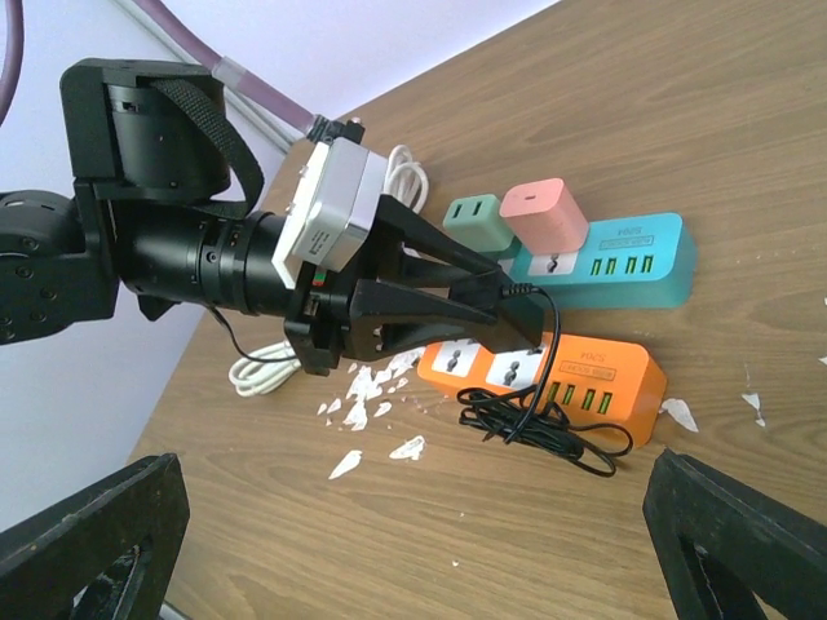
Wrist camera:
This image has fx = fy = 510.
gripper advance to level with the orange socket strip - 0.155 m
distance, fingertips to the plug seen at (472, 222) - 0.269 m
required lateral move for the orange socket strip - right
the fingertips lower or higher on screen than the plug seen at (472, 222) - lower
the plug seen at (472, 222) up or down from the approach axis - down
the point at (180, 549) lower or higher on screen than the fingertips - lower
